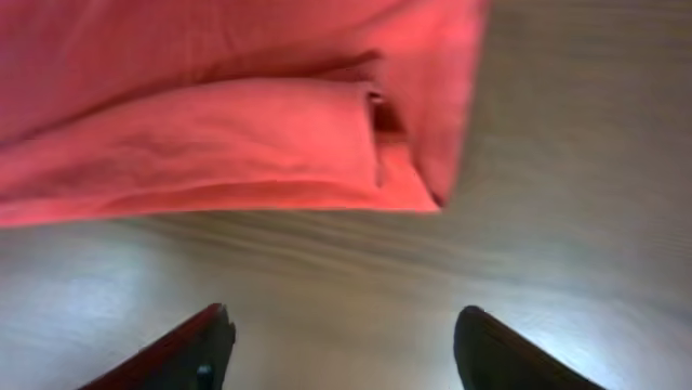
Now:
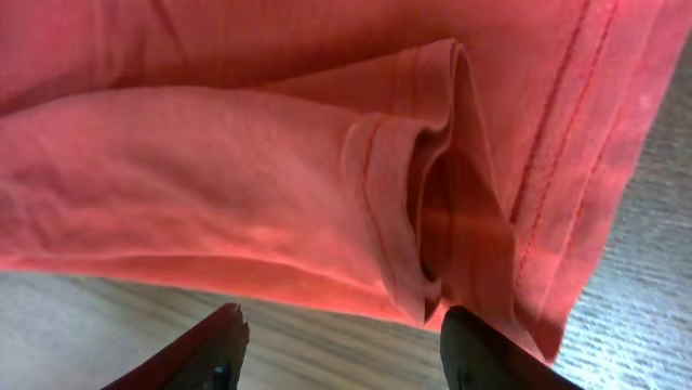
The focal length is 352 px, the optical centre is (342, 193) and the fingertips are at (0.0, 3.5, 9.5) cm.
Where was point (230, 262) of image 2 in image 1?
[262, 186]
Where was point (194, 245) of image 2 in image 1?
[240, 175]
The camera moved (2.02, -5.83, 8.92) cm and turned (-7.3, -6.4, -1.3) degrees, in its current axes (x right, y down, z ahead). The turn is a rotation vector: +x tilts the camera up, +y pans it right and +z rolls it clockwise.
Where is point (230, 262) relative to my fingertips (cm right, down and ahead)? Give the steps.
Match in image 1: (262, 186)
Lens distortion: small
Corrected for the turn = (262, 186) rotated by (7.3, 6.4, 1.3) degrees = (303, 140)
Shift in y = 140 − 262 = -122 px
Pixels from centre = 140 − 193 = -53 px
Depth = (focal length × move down − pixels from centre × move ahead) ÷ shift = (352 × (-5.83) − (-53) × 8.92) ÷ (-122) = (-2052.16 − (-472.76)) ÷ (-122) = -1579.4 ÷ (-122) = 12.9 cm
Right of the camera = (x − centre x) × depth ÷ focal length = (230 − 342) × 12.9 ÷ 352 = -4.1 cm
Down from the camera = (y − centre y) × depth ÷ focal length = (262 − 193) × 12.9 ÷ 352 = 2.5 cm
Offset = (right, down, depth) − fingertips = (-4.1, 2.5, 12.9) − (0.0, 3.5, 9.5) = (-4.1, -1.0, 3.4) cm
If I closed now, would that point be between the fingertips? no
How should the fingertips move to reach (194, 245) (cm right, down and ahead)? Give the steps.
Match in image 1: (240, 175)
Lens distortion: small
Corrected for the turn = (240, 175) rotated by (7.3, 6.4, 1.3) degrees = (281, 129)
Shift in y = 129 − 245 = -116 px
Pixels from centre = 129 − 193 = -64 px
Depth = (focal length × move down − pixels from centre × move ahead) ÷ shift = (352 × (-5.83) − (-64) × 8.92) ÷ (-116) = (-2052.16 − (-570.88)) ÷ (-116) = -1481.28 ÷ (-116) = 12.8 cm
Right of the camera = (x − centre x) × depth ÷ focal length = (194 − 342) × 12.8 ÷ 352 = -5.4 cm
Down from the camera = (y − centre y) × depth ÷ focal length = (245 − 193) × 12.8 ÷ 352 = 1.9 cm
Offset = (right, down, depth) − fingertips = (-5.4, 1.9, 12.8) − (0.0, 3.5, 9.5) = (-5.4, -1.6, 3.3) cm
If I closed now, would that point be between the fingertips? no
